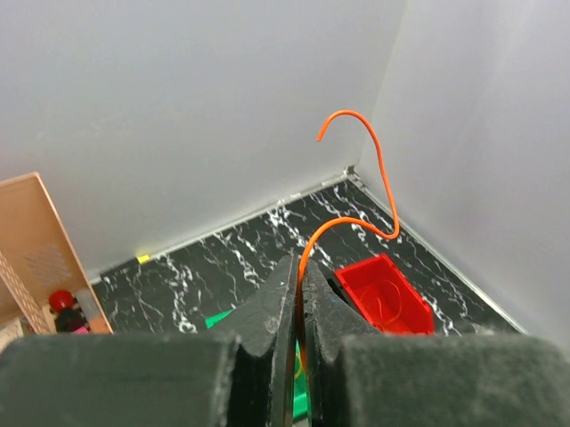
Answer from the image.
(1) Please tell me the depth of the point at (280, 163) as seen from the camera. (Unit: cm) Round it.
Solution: 87
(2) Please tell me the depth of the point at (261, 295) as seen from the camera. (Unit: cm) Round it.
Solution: 10
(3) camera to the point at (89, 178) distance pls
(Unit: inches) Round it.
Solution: 25
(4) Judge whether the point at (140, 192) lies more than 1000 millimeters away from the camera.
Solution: no
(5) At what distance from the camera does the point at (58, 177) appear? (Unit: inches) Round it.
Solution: 24
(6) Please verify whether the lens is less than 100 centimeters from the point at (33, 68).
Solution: yes
